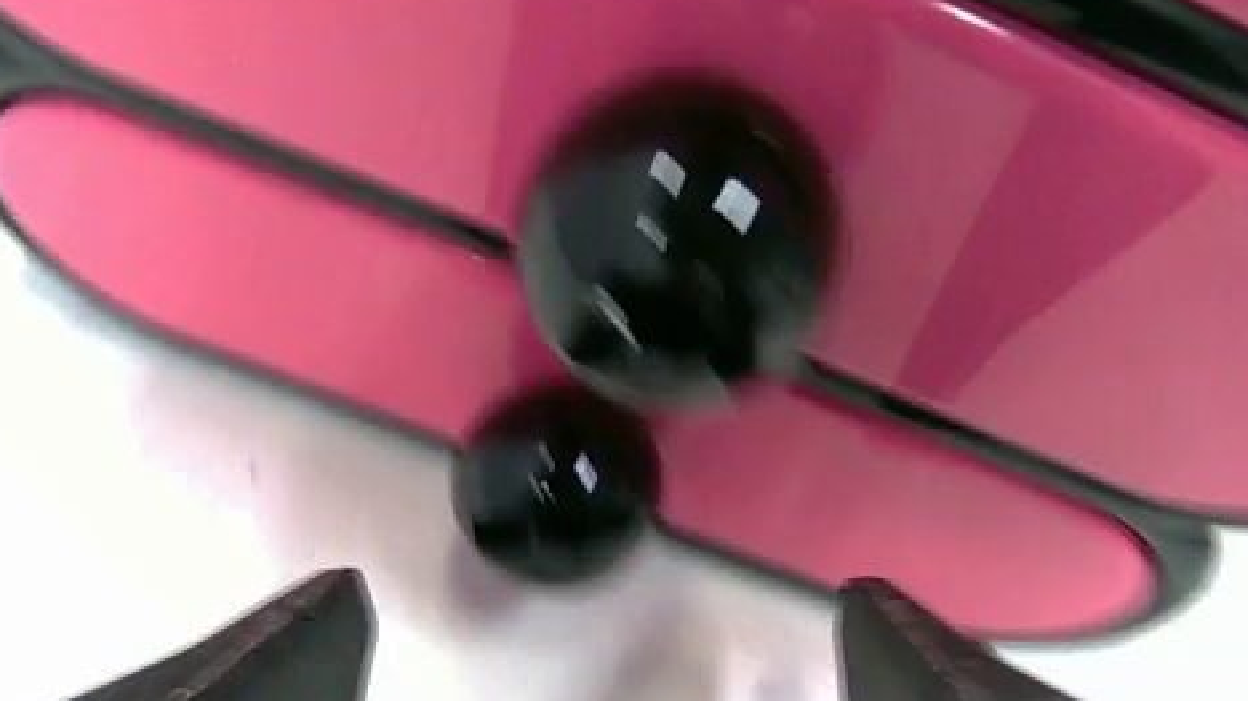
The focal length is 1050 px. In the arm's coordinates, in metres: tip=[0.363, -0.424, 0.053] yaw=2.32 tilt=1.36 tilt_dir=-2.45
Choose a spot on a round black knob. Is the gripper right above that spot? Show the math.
Round black knob: at (676, 243)
Spot straight below the gripper: (598, 599)
Offset right in the image: about -0.009 m (measured parallel to the ground, though from here the point appears right of the landing spot)
Offset up in the image: about 0.005 m
Image right, in the arm's axes = (cos(yaw), sin(yaw)) = (cos(2.32), sin(2.32)) = (-0.681, 0.732)
Image up, in the arm's axes = (-sin(yaw), cos(yaw)) = (-0.732, -0.681)
Move = offset right * image right + offset up * image up = -0.009 * (-0.681, 0.732) + 0.005 * (-0.732, -0.681) = (0.002, -0.010) m
Goal = tip + move = (0.363, -0.424) + (0.002, -0.010) = (0.365, -0.434) m
Length of the move = sqrt(0.002^2 + (-0.010)^2) = 0.010 m
Lined up (within 0.02 m)? 0.010 < 0.02, so yes
